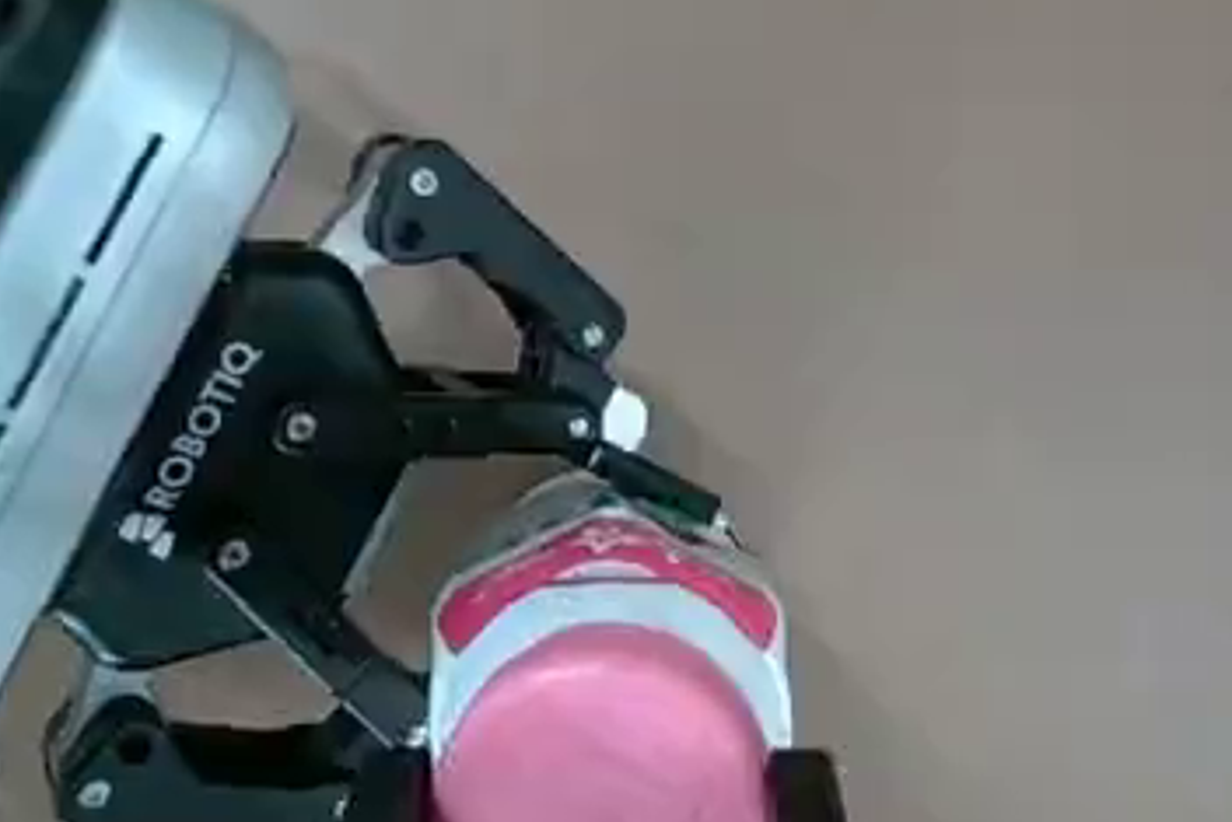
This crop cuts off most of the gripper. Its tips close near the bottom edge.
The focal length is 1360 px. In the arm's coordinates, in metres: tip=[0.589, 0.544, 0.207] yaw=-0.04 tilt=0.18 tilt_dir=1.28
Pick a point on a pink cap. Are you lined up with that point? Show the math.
Pink cap: at (596, 813)
Going straight down, the gripper lands at: (609, 805)
Error right in the picture ≈ -0.001 m
Error up in the picture ≈ 0.004 m
Picture right, in the arm's axes = (cos(yaw), sin(yaw)) = (cos(-0.04), sin(-0.04)) = (0.999, -0.040)
Picture up, in the arm's axes = (-sin(yaw), cos(yaw)) = (0.040, 0.999)
Move = error right × picture right + error up × picture up = -0.001 × (0.999, -0.040) + 0.004 × (0.040, 0.999) = (-0.001, 0.004) m
Goal = tip + move = (0.589, 0.544) + (-0.001, 0.004) = (0.588, 0.548) m
Distance to move = √((-0.001)² + 0.004²) = 0.004 m
Lined up (within 0.02 m)? 0.004 < 0.02, so yes
